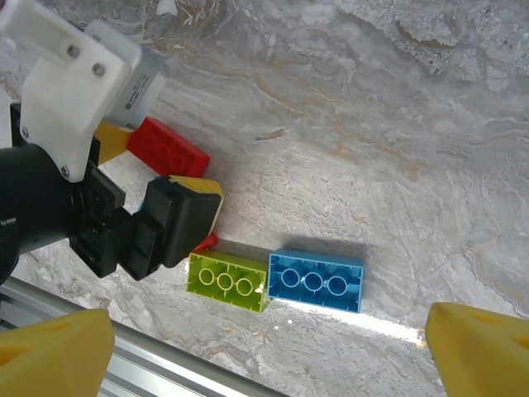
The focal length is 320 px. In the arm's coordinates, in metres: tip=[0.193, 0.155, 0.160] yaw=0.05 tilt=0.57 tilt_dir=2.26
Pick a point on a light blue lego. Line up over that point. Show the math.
Light blue lego: at (316, 279)
Going straight down, the gripper lands at: (342, 247)
Offset right in the image ≈ -0.016 m
Offset up in the image ≈ -0.021 m
Image right, in the arm's axes = (cos(yaw), sin(yaw)) = (cos(0.05), sin(0.05)) = (0.999, 0.050)
Image up, in the arm's axes = (-sin(yaw), cos(yaw)) = (-0.050, 0.999)
Move = offset right * image right + offset up * image up = -0.016 * (0.999, 0.050) + (-0.021) * (-0.050, 0.999) = (-0.015, -0.022) m
Goal = tip + move = (0.193, 0.155) + (-0.015, -0.022) = (0.178, 0.133) m
Length of the move = sqrt((-0.015)^2 + (-0.022)^2) = 0.027 m
Lined up before moving (within 0.02 m)? 0.027 >= 0.02, so no
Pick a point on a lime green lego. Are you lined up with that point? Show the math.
Lime green lego: at (227, 281)
Going straight down, the gripper lands at: (342, 247)
Offset right in the image ≈ -0.084 m
Offset up in the image ≈ -0.027 m
Image right, in the arm's axes = (cos(yaw), sin(yaw)) = (cos(0.05), sin(0.05)) = (0.999, 0.050)
Image up, in the arm's axes = (-sin(yaw), cos(yaw)) = (-0.050, 0.999)
Move = offset right * image right + offset up * image up = -0.084 * (0.999, 0.050) + (-0.027) * (-0.050, 0.999) = (-0.083, -0.031) m
Goal = tip + move = (0.193, 0.155) + (-0.083, -0.031) = (0.110, 0.124) m
Length of the move = sqrt((-0.083)^2 + (-0.031)^2) = 0.089 m
Lined up (within 0.02 m)? 0.089 >= 0.02, so no
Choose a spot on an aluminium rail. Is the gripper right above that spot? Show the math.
Aluminium rail: at (153, 358)
Going straight down, the gripper lands at: (342, 247)
Offset right in the image ≈ -0.175 m
Offset up in the image ≈ -0.110 m
Image right, in the arm's axes = (cos(yaw), sin(yaw)) = (cos(0.05), sin(0.05)) = (0.999, 0.050)
Image up, in the arm's axes = (-sin(yaw), cos(yaw)) = (-0.050, 0.999)
Move = offset right * image right + offset up * image up = -0.175 * (0.999, 0.050) + (-0.110) * (-0.050, 0.999) = (-0.169, -0.119) m
Goal = tip + move = (0.193, 0.155) + (-0.169, -0.119) = (0.024, 0.036) m
Length of the move = sqrt((-0.169)^2 + (-0.119)^2) = 0.207 m
Lined up (within 0.02 m)? 0.207 >= 0.02, so no
